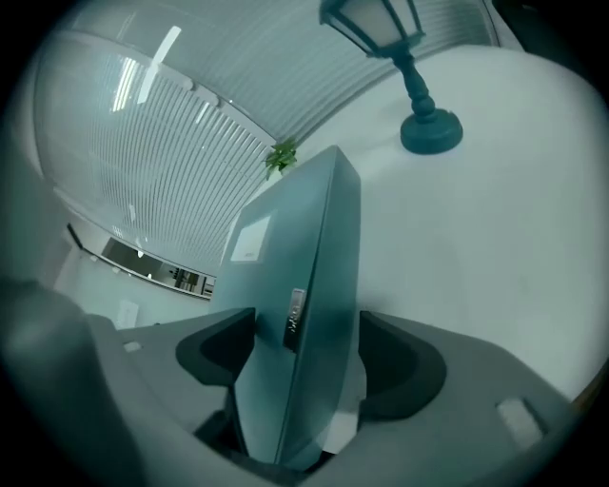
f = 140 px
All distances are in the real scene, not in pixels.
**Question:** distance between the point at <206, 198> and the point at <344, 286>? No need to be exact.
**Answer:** roughly 63 centimetres

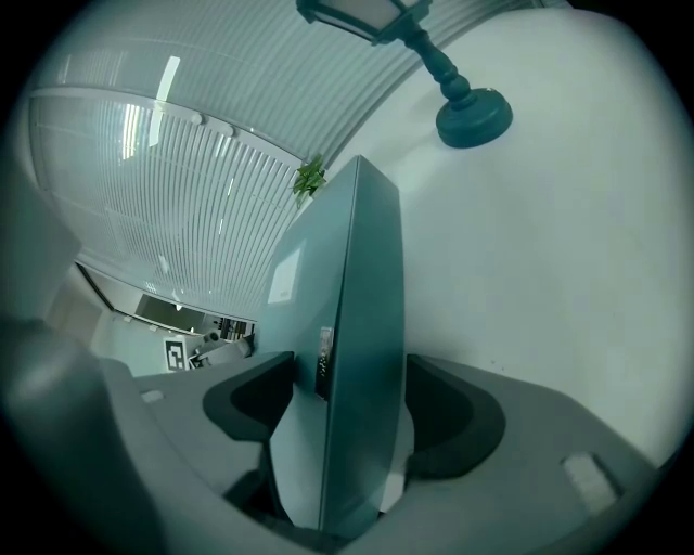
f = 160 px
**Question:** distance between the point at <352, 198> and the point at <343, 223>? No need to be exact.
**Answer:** roughly 2 centimetres

